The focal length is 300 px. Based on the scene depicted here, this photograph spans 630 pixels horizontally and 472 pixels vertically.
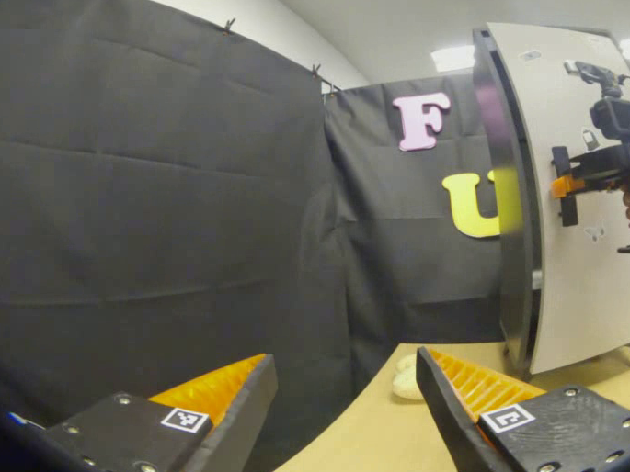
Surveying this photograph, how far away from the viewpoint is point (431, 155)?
123.8 cm

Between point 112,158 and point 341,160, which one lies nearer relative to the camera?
point 112,158

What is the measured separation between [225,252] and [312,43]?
2.50 metres

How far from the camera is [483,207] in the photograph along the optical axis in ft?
3.65

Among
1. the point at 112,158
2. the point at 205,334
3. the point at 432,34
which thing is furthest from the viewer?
the point at 432,34

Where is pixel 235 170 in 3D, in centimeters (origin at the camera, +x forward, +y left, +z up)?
(93.1, 26.7, 24.1)

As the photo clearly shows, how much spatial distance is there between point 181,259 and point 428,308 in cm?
94.3

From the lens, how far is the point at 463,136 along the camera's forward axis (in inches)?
46.80

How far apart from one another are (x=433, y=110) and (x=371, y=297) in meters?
1.08

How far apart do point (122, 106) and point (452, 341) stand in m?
1.47

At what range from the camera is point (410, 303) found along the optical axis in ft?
3.80

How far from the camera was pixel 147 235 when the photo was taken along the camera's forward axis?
0.66 meters

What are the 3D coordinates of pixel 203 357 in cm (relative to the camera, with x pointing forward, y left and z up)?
(72.3, 31.6, -39.4)

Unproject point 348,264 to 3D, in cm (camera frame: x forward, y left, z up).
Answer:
(129.6, -14.5, -14.3)

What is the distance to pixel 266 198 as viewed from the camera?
1029mm

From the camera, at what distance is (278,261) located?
102.3 cm

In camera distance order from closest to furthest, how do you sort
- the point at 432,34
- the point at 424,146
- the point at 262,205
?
the point at 262,205 < the point at 424,146 < the point at 432,34

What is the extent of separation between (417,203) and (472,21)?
2.59m

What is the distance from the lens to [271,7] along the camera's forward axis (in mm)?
1721

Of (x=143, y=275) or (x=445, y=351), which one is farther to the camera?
(x=445, y=351)

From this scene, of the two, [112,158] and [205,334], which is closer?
[112,158]

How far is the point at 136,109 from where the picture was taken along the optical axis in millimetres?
631

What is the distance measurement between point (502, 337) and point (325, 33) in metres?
3.30
